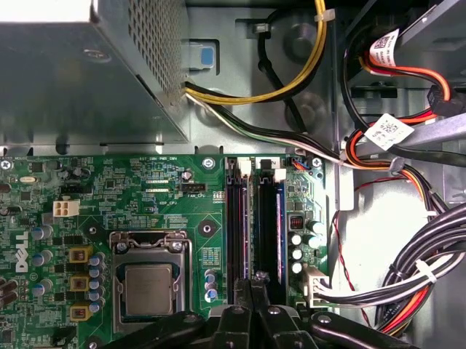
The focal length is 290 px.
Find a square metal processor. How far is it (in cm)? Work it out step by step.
Pixel: (148, 283)
Edges: (147, 264), (149, 315)
Size in the image = sqrt((149 - 147)^2 + (315 - 264)^2) = 51 px
True size ≈ 3.2 cm
Depth = focal length * true size / size in the image = 290 * 3.2 / 51 = 18.2 cm
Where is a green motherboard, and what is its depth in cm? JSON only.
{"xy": [117, 243], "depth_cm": 18.7}
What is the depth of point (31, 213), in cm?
18.8
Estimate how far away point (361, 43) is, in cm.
15.1
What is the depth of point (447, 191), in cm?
15.4
